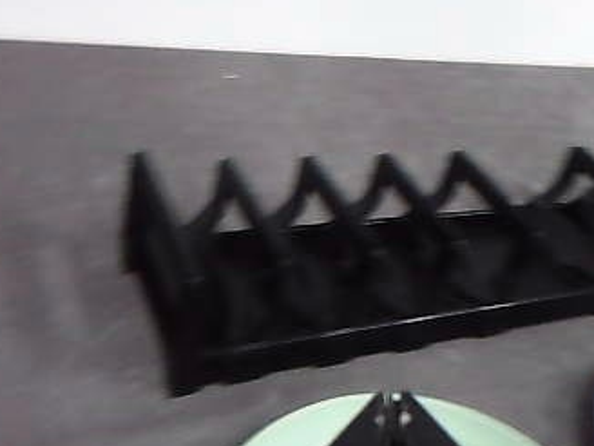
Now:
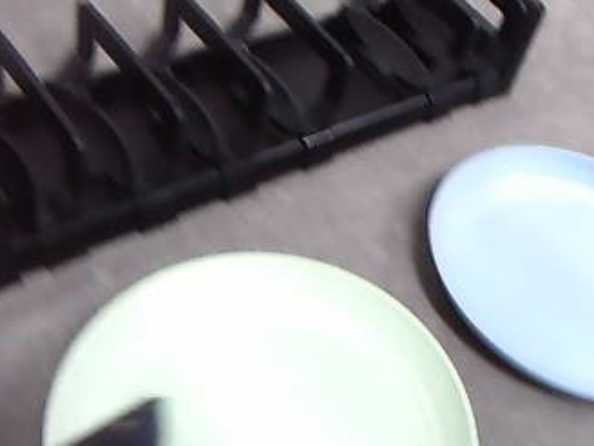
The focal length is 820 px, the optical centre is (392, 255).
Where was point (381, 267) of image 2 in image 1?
[544, 435]
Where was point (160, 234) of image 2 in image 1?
[333, 370]
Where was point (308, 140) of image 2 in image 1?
[482, 310]
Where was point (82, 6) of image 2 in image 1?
[309, 160]
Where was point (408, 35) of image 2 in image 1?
[590, 233]
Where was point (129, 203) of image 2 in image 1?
[310, 335]
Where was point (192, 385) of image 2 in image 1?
out of view
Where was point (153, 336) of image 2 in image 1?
out of view
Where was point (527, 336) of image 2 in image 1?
out of view
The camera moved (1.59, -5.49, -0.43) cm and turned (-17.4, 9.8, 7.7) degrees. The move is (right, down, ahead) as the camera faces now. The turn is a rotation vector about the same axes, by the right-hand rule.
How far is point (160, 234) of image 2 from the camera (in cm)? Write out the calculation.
Match in image 1: (333, 370)
Lens distortion: small
With the camera's turn undone = (333, 370) rotated by (17.4, -9.8, -7.7) degrees = (187, 136)
Disparity in y = 136 - 234 = -98 px
Pixels from centre = 136 - 255 = -119 px
Depth = (focal length * move down - pixels from centre * move ahead) / disparity = (820 * (-5.49) - (-119) * (-0.43)) / (-98) = (-4501.8 - 51.17) / (-98) = -4552.97 / (-98) = 46.5 cm
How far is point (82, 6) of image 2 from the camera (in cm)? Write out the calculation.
Match in image 1: (309, 160)
Lens distortion: small
With the camera's turn undone = (309, 160) rotated by (17.4, -9.8, -7.7) degrees = (117, -94)
Disparity in y = -94 - 6 = -100 px
Pixels from centre = -94 - 255 = -349 px
Depth = (focal length * move down - pixels from centre * move ahead) / disparity = (820 * (-5.49) - (-349) * (-0.43)) / (-100) = (-4501.8 - 150.07) / (-100) = -4651.87 / (-100) = 46.5 cm
